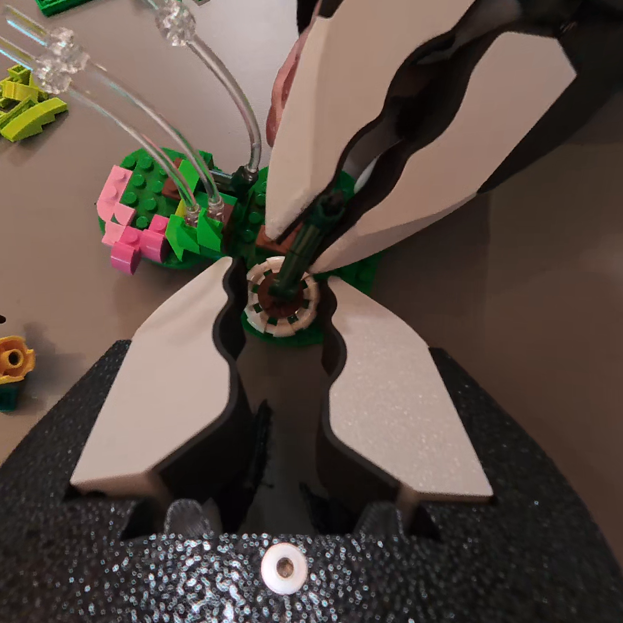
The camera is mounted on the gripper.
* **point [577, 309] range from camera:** 6 inches
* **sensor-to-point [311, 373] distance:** 6 inches
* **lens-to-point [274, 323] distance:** 5 inches
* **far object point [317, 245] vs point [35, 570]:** point [317, 245]
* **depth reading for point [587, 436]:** 6 inches
